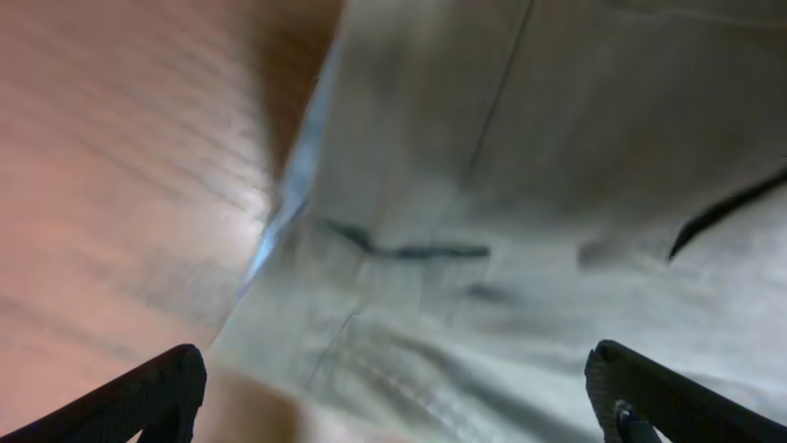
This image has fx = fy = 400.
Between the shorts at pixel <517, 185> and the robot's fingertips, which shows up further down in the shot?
the robot's fingertips
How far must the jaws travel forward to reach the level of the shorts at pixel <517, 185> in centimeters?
4.8
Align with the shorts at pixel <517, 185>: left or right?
right
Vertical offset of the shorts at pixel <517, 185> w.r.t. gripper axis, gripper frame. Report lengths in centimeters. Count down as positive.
-2.7
